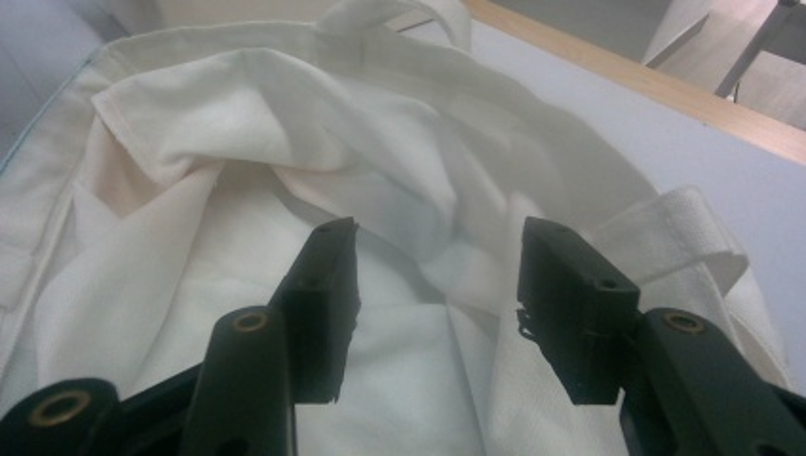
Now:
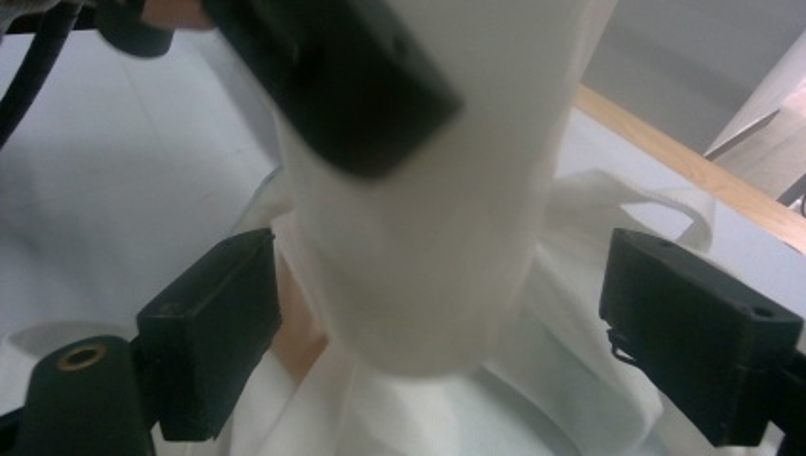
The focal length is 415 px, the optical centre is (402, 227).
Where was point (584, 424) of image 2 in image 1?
[417, 239]
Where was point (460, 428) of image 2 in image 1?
hidden
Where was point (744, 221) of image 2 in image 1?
[606, 81]
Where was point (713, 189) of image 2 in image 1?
[589, 63]
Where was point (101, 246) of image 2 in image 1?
out of view
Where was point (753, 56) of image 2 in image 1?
out of view
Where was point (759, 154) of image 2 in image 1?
[694, 60]
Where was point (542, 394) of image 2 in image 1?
[384, 225]
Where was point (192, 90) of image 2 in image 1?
[67, 45]
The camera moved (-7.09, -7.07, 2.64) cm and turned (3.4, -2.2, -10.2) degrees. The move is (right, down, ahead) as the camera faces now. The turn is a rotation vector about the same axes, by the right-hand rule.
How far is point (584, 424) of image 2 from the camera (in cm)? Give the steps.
In image 1: (417, 239)
Lens distortion: small
Corrected for the turn = (417, 239) rotated by (-3.4, 2.2, 10.2) degrees = (428, 268)
Shift in x = 428 - 584 = -156 px
Pixels from centre = 428 - 402 = 26 px
Depth = (focal length × move right - pixels from centre × move ahead) / shift = (415 × (-7.09) - 26 × 2.64) / (-156) = (-2942.35 - 68.64) / (-156) = -3010.99 / (-156) = 19.3 cm
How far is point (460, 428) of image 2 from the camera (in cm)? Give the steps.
In image 1: hidden, so can't triangulate
Depth by eye ≈ 19.9 cm
